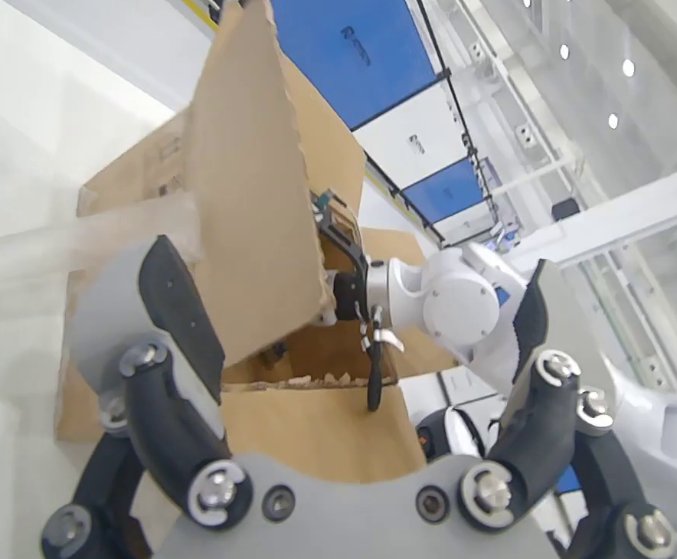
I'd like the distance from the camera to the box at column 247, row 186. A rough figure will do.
20 centimetres

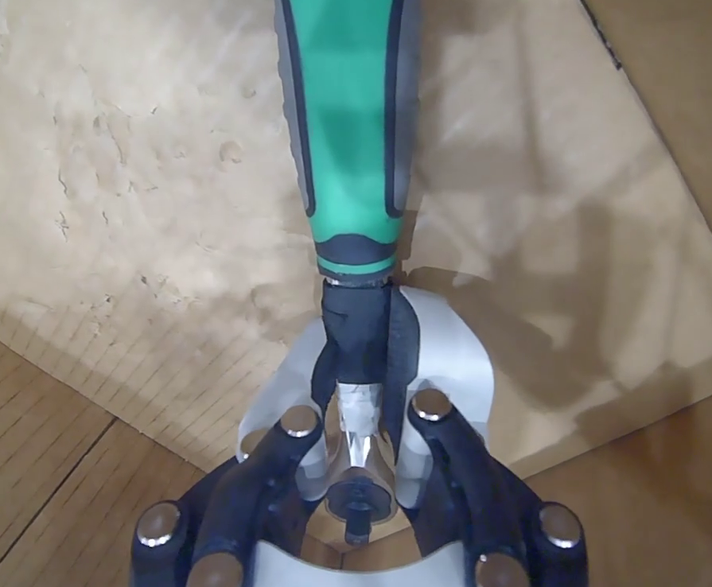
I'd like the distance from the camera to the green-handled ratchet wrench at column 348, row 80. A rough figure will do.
9 centimetres

